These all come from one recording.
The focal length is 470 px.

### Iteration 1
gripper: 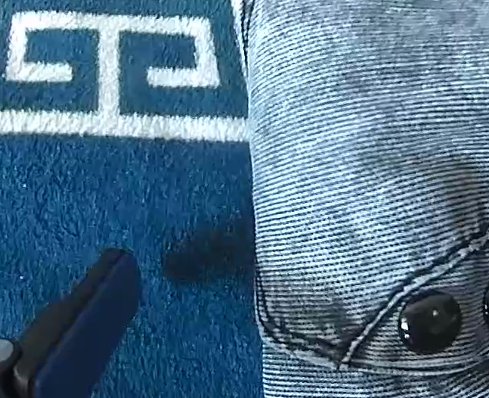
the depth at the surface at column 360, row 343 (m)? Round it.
About 0.09 m.

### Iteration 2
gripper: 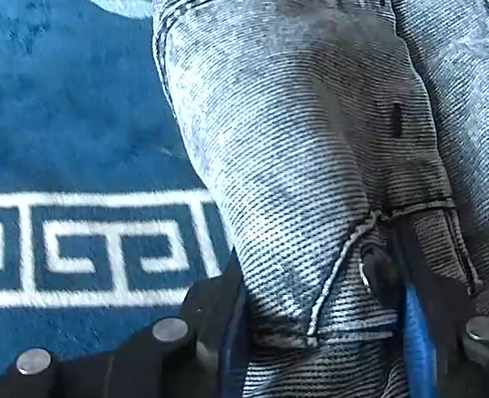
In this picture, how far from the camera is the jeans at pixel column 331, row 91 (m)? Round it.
The depth is 0.11 m.
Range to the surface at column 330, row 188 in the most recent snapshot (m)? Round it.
0.10 m or so.
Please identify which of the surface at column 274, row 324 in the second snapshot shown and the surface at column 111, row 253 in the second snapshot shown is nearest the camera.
The closer one is the surface at column 274, row 324 in the second snapshot shown.
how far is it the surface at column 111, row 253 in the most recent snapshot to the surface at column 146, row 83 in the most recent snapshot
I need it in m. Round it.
My estimate is 0.11 m.
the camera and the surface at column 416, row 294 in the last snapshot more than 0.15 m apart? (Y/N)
N
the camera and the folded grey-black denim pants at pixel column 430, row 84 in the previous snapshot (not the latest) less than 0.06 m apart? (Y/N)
N
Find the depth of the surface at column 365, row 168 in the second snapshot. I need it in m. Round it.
Approximately 0.11 m.
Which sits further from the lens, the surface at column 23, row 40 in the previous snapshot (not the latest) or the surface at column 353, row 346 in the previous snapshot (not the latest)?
The surface at column 23, row 40 in the previous snapshot (not the latest), I'd say.
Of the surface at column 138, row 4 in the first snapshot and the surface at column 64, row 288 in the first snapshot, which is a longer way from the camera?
The surface at column 138, row 4 in the first snapshot sits farther back.
